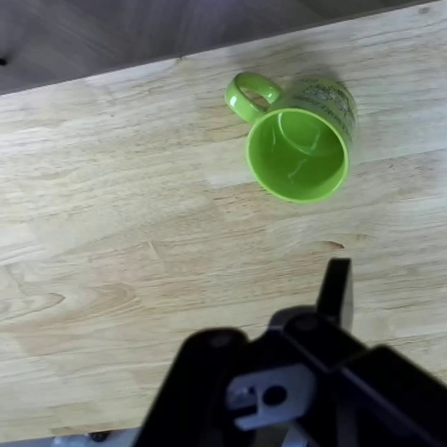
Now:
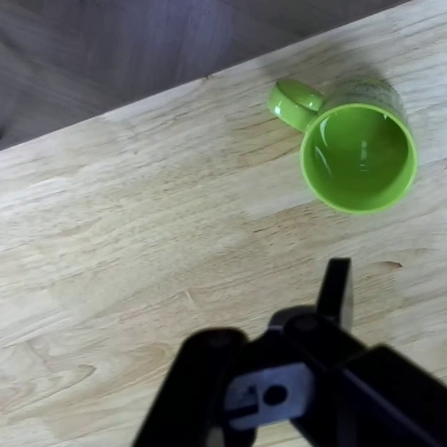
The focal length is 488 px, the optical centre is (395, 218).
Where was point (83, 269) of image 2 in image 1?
[59, 210]
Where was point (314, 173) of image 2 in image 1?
[258, 162]
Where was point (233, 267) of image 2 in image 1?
[193, 227]
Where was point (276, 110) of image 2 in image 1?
[231, 101]
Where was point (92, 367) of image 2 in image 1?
[62, 296]
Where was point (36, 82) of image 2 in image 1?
[45, 15]
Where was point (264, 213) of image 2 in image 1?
[224, 184]
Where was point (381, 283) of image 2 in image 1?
[325, 260]
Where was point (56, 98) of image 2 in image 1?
[64, 32]
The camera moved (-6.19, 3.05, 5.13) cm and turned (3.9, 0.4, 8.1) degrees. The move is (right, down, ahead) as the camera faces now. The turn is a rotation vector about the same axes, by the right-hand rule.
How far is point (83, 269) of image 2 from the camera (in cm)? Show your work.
In image 1: (59, 210)
Lens distortion: small
Corrected for the turn = (59, 210) rotated by (-3.9, -0.4, -8.1) degrees = (57, 291)
Shift in x = 57 - 83 = -26 px
Pixels from centre = 57 - 395 = -338 px
Depth = (focal length * move right - pixels from centre * move ahead) / shift = (488 * (-6.19) - (-338) * 5.13) / (-26) = (-3020.72 - (-1733.94)) / (-26) = -1286.78 / (-26) = 49.5 cm
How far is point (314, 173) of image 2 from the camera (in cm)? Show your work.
In image 1: (258, 162)
Lens distortion: small
Corrected for the turn = (258, 162) rotated by (-3.9, -0.4, -8.1) degrees = (251, 215)
Shift in x = 251 - 314 = -63 px
Pixels from centre = 251 - 395 = -144 px
Depth = (focal length * move right - pixels from centre * move ahead) / shift = (488 * (-6.19) - (-144) * 5.13) / (-63) = (-3020.72 - (-738.72)) / (-63) = -2282 / (-63) = 36.2 cm
